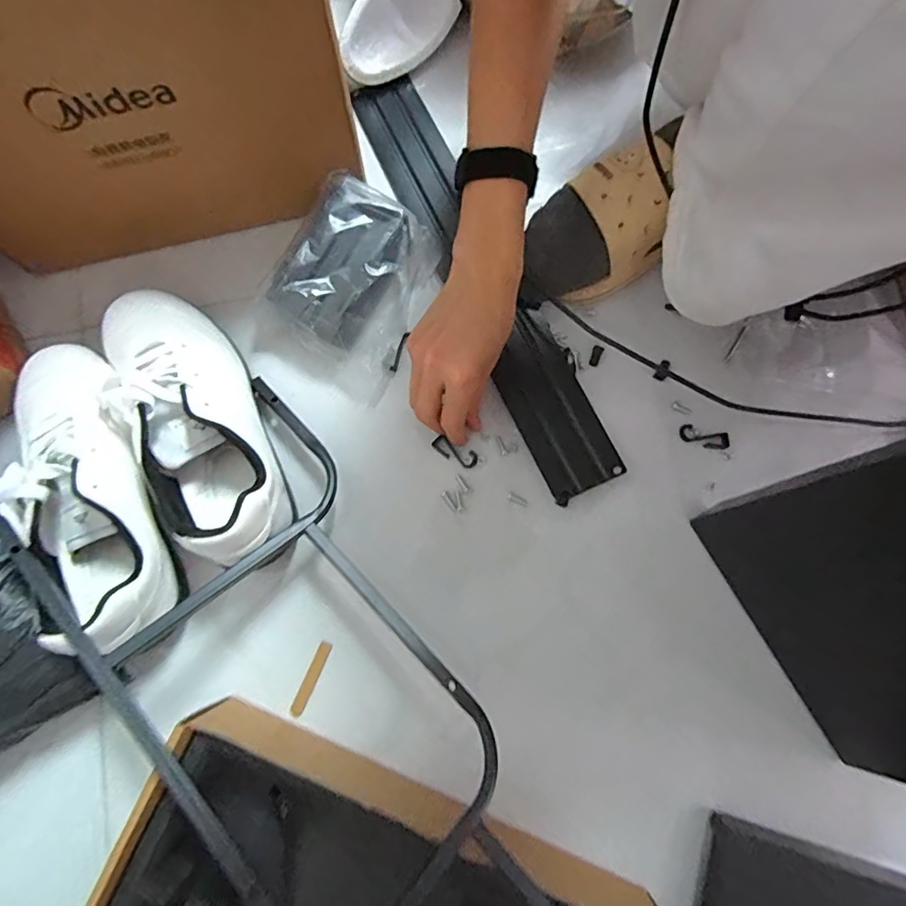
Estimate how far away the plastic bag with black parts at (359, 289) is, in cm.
47.6
